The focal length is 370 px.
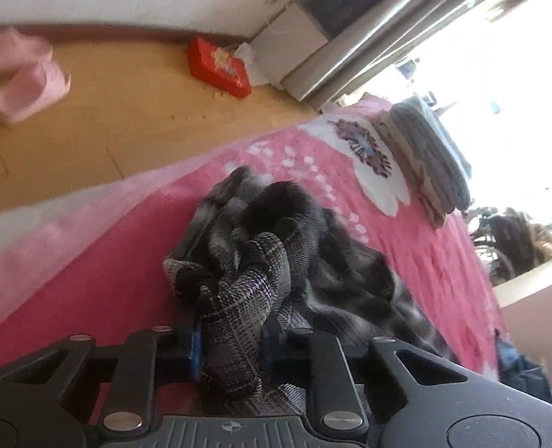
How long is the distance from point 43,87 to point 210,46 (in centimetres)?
74.7

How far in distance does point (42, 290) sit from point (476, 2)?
221.7 cm

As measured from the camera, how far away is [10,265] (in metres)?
0.135

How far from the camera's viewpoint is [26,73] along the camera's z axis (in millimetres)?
624

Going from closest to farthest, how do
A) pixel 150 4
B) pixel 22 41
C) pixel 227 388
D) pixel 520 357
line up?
1. pixel 227 388
2. pixel 22 41
3. pixel 520 357
4. pixel 150 4

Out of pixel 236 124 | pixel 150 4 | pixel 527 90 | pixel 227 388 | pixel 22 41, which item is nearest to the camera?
pixel 227 388

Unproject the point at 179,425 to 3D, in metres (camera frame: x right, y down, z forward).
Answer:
(-0.017, 0.037, 0.059)

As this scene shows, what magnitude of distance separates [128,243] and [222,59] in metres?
1.243

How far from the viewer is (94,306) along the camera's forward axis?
0.509 feet

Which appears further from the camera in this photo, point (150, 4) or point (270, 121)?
point (270, 121)

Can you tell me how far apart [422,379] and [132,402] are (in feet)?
0.217

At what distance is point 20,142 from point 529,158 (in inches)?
121.45

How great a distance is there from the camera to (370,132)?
0.618 m

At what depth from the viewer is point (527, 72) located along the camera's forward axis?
2.291m

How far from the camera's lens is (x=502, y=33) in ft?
7.261

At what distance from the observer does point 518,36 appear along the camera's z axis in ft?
7.312

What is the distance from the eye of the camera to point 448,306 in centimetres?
55.0

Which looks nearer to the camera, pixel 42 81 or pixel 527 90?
pixel 42 81

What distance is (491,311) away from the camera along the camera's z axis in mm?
836

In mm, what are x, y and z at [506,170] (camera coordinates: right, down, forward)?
(1799, -406, 2472)

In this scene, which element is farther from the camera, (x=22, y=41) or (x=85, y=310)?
(x=22, y=41)

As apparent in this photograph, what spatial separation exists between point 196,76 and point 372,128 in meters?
0.756

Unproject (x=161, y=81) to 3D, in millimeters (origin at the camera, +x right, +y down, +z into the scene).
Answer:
(-338, -434, 1028)
